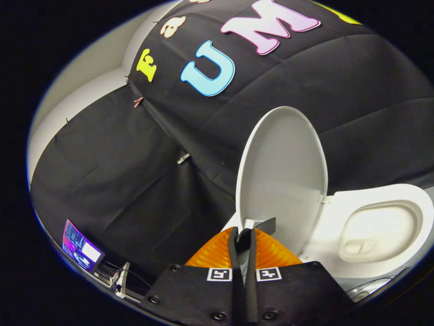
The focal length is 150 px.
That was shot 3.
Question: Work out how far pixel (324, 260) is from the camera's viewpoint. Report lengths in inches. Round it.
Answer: 10

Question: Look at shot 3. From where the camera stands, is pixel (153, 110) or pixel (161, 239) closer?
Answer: pixel (161, 239)

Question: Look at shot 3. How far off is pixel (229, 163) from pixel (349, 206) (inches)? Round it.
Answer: 31

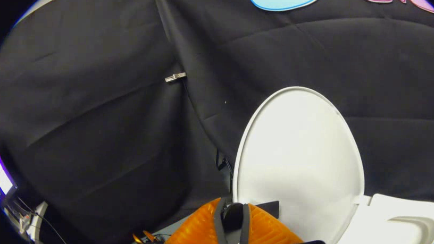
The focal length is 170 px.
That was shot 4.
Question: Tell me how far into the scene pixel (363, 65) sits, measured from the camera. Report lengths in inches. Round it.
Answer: 14

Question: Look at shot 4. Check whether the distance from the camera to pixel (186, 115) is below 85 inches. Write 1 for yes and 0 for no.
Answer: 1

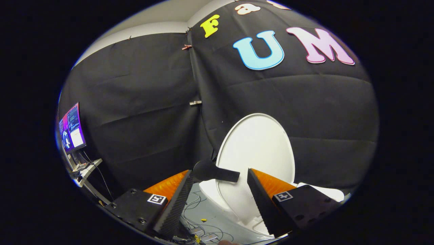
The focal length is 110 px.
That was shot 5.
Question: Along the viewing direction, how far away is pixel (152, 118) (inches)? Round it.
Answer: 30

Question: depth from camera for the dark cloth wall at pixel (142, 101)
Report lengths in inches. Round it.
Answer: 27

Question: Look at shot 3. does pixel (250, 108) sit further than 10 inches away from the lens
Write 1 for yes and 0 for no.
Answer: 1

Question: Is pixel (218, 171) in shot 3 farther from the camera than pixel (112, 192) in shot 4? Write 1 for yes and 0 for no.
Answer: 1

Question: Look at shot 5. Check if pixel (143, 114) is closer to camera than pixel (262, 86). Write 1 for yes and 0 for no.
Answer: 0

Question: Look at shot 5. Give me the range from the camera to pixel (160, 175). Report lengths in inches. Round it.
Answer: 33

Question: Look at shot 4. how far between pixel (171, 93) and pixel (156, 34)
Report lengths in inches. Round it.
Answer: 15

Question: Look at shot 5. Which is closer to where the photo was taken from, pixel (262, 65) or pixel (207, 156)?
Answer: pixel (262, 65)

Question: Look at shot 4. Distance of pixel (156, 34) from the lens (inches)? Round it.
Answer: 31

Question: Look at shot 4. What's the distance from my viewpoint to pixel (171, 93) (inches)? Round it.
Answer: 35

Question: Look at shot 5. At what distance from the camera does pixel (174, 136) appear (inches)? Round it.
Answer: 35

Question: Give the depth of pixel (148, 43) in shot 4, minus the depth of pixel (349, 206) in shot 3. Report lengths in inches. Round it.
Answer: 18

